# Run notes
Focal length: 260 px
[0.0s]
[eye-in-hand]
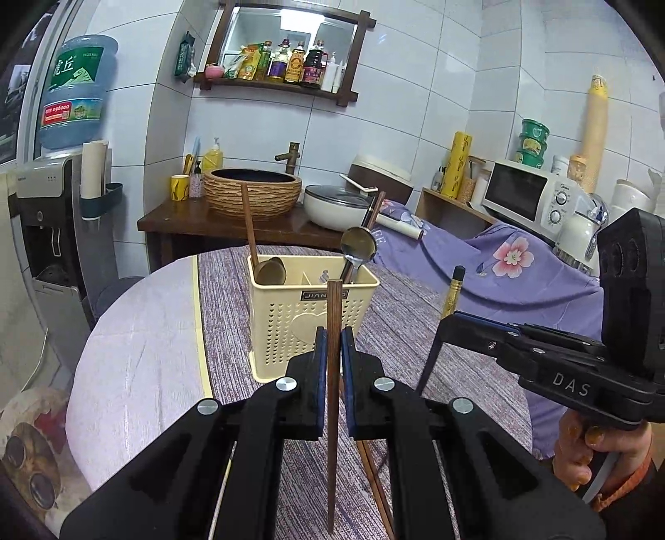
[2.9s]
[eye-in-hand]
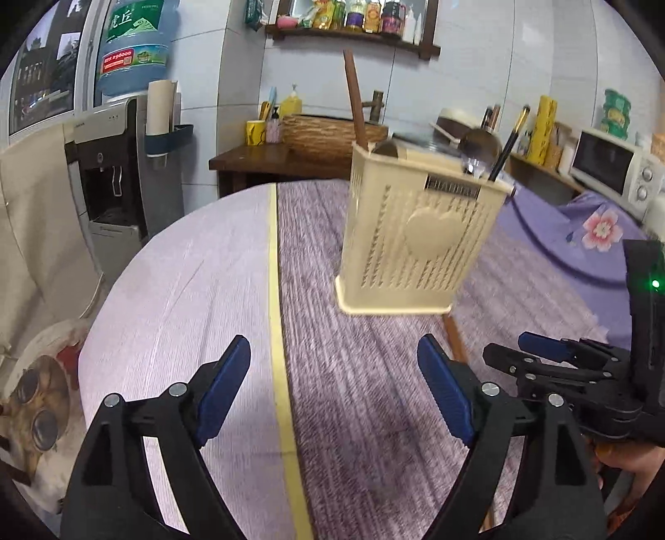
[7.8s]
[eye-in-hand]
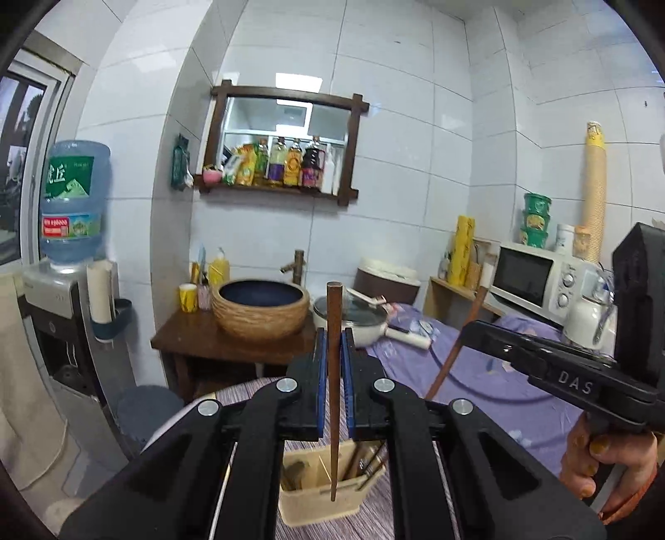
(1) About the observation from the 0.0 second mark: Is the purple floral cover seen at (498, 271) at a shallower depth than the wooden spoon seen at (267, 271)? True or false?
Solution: False
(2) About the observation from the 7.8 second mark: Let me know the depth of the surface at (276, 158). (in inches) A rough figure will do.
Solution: 40
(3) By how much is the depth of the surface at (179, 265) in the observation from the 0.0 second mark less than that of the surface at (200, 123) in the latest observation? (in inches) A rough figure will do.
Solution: 17
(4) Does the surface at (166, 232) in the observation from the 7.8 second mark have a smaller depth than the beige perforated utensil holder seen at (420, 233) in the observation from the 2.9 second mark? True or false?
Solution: False
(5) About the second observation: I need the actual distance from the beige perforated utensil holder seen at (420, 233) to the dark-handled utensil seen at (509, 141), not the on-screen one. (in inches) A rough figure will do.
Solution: 6
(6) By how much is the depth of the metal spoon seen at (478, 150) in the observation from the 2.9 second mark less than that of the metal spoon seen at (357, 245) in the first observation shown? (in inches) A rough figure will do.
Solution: 4
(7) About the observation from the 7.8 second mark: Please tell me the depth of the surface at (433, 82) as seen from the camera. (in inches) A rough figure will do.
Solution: 44
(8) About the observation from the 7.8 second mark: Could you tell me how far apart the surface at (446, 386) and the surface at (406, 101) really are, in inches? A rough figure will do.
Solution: 54
